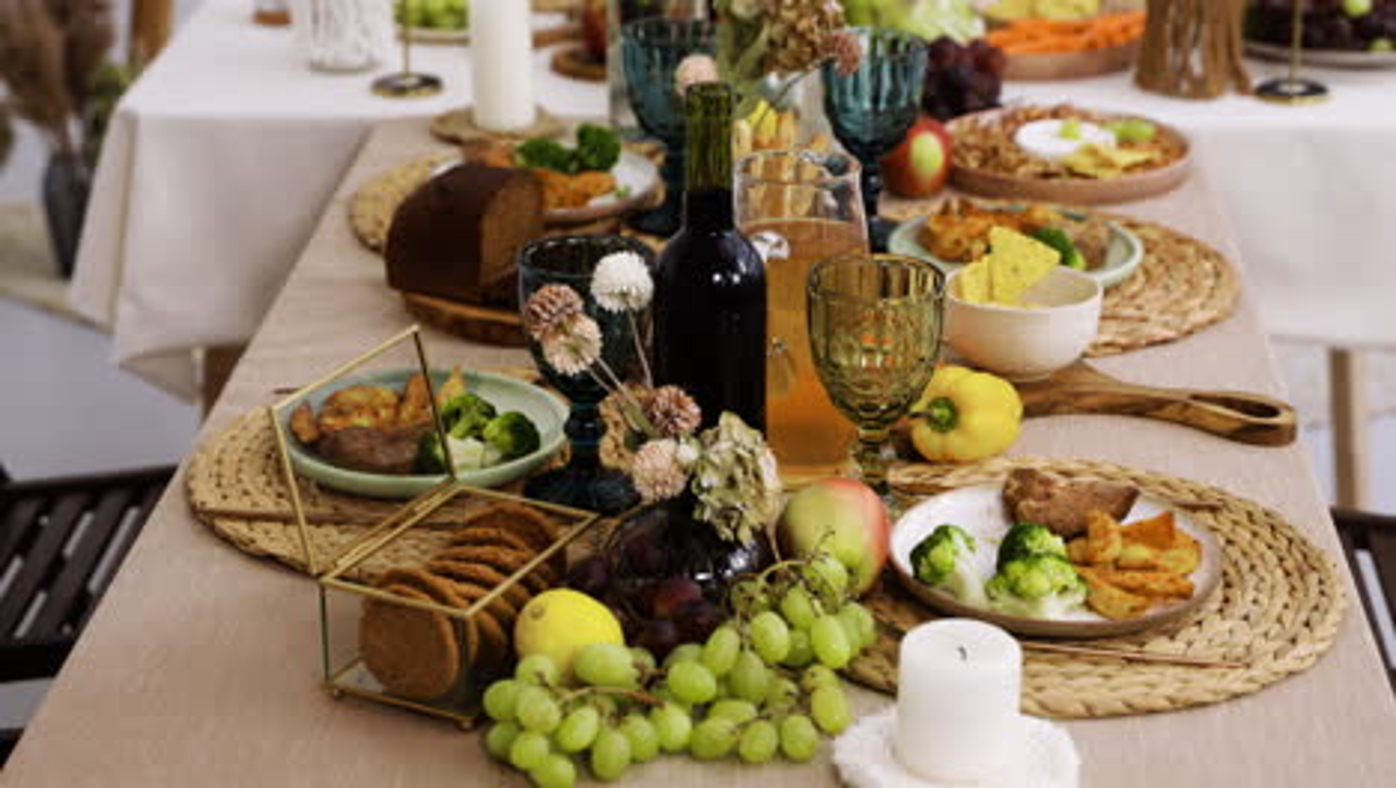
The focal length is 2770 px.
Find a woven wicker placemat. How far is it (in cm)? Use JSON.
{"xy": [1230, 625], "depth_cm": 194.6}
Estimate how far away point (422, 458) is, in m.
2.135
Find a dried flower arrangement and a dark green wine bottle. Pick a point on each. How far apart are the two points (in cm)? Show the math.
Dried flower arrangement: at (660, 410), depth ≈ 188.0 cm
Dark green wine bottle: at (711, 279), depth ≈ 203.5 cm
Gap in the image plane ≈ 10.2 cm
Depth gap = 203.5 - 188.0 = 15.5 cm
Distance = √(gap in the image plane² + depth gap²) = √(10.2² + 15.5²) = 18.6 cm
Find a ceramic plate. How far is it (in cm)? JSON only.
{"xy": [988, 538], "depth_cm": 205.8}
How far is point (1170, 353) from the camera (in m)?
2.466
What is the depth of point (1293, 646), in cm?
192.2
